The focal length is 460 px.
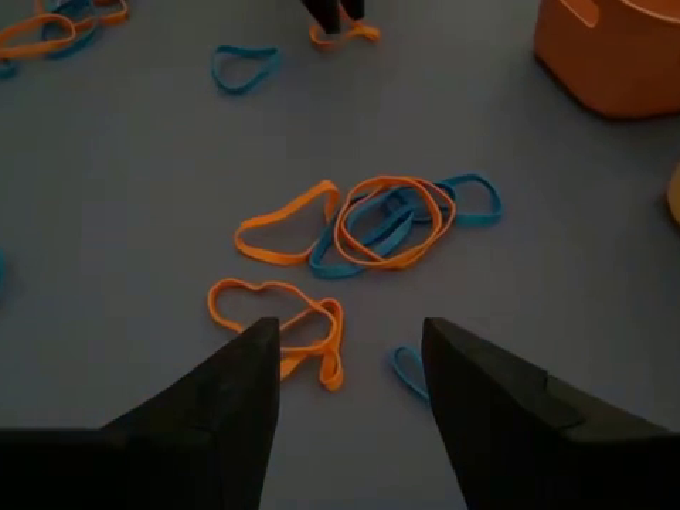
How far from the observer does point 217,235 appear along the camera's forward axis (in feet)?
0.879

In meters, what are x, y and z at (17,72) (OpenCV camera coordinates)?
(-0.266, -0.150, 0.361)

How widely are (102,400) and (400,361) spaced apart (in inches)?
5.60

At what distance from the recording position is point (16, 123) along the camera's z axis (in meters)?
0.324

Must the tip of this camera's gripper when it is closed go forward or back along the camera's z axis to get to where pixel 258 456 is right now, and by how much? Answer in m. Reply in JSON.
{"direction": "back", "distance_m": 0.029}

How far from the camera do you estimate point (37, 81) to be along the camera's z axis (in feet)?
1.165

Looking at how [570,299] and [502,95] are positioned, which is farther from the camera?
[502,95]

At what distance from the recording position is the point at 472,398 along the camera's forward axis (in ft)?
0.268

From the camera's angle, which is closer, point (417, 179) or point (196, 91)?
point (417, 179)

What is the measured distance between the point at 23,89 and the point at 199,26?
0.157 meters

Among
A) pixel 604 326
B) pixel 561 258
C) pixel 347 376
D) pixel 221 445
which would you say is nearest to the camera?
pixel 221 445

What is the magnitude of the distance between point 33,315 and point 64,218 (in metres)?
0.067

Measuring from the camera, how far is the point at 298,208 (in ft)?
0.867

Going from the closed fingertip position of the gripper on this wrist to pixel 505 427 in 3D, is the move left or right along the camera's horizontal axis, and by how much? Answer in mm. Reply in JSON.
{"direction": "right", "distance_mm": 21}

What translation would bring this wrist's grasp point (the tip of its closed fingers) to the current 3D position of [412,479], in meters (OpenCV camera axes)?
(0.026, 0.076, 0.085)

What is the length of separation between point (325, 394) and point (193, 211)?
0.139 m

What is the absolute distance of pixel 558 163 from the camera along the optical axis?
312 mm

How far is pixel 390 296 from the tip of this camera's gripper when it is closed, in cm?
14.0

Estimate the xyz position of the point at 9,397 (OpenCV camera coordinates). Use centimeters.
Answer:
(-15.7, 6.8, 20.7)

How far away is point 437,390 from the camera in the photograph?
9.7 centimetres

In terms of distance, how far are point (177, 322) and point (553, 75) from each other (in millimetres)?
336

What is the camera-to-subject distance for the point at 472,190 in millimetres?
296

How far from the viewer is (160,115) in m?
0.332

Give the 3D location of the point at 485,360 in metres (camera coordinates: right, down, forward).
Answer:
(0.025, 0.019, 0.082)

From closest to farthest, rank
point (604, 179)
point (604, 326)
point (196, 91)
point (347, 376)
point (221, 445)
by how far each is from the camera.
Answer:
point (221, 445)
point (347, 376)
point (604, 326)
point (604, 179)
point (196, 91)

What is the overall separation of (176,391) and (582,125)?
1.155ft

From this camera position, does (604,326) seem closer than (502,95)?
Yes
